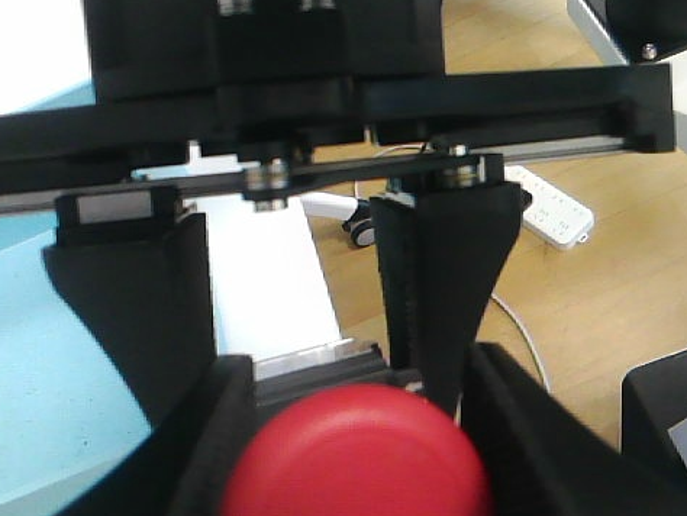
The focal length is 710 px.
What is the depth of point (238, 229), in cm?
47.5
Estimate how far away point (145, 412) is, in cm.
14.1
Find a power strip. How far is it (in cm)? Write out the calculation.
Location: (563, 221)
Endpoints: (529, 228), (556, 188)
Span in the image = √((556 - 529)² + (228 - 188)²) = 48 px
Actual span ≈ 8.7 cm
Distance = focal length × actual span / span in the image = 710 × 8.7 / 48 = 128.7 cm
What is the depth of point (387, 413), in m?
0.094
